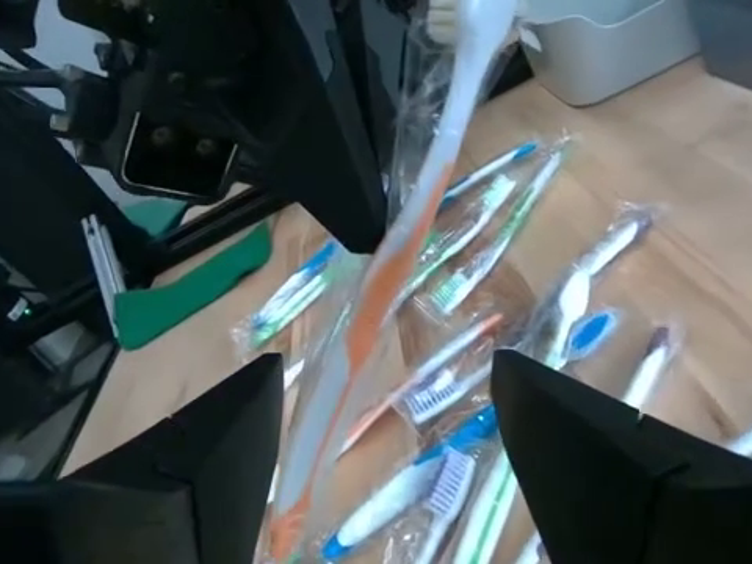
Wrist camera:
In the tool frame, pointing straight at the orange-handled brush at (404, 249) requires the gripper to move up.
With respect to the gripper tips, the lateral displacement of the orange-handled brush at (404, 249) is 2 mm to the right.
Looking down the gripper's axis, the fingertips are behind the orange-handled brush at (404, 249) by 13 mm.
